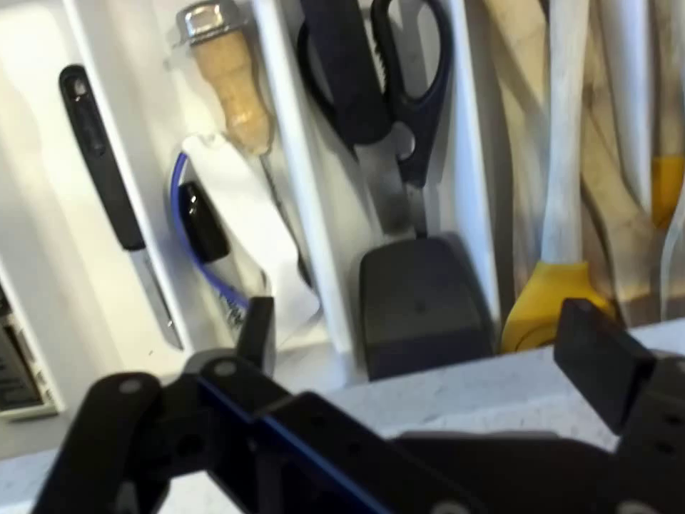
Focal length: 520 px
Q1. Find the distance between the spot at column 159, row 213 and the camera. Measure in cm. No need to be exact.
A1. 31 cm

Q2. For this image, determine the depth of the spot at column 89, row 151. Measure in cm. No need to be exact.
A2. 30 cm

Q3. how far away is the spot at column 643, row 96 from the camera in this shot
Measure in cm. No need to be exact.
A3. 29 cm

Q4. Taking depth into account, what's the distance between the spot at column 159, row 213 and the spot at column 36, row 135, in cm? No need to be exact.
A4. 9 cm

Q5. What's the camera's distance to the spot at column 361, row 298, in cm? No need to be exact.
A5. 34 cm

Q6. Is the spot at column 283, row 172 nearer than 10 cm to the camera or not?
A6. no

